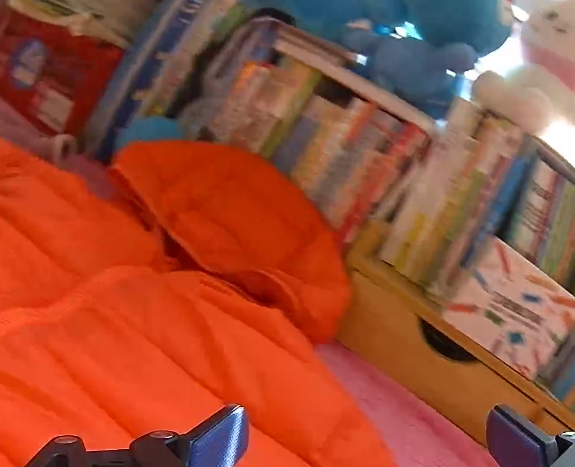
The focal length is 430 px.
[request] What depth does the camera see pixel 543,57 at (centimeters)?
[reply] 45.3
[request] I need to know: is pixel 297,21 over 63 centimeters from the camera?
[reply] No
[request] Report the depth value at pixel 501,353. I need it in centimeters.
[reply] 39.0
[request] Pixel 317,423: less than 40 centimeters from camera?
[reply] Yes
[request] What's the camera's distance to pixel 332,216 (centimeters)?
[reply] 48.3
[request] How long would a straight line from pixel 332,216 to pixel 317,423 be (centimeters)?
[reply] 29.0
